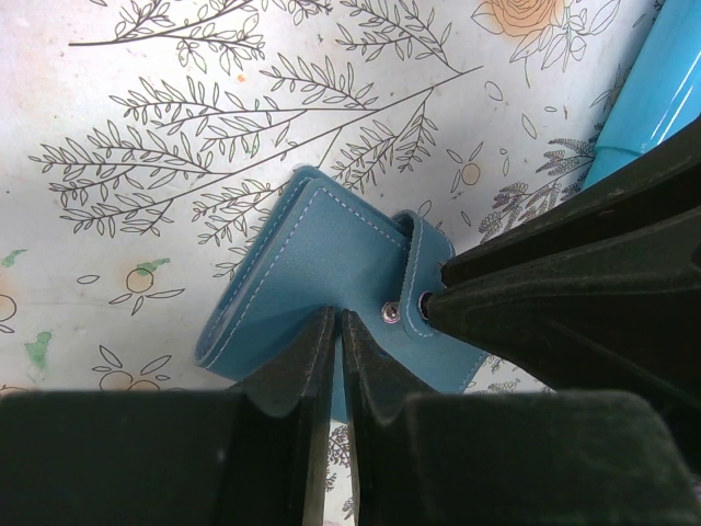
sensor-to-card holder at (x=324, y=251) distance = 14.3 cm
fingertip distance (the bright blue tube at (x=658, y=101)) = 16.1 cm
the card holder at (x=324, y=251) offset left or right of the gripper = 0.4 cm to the left
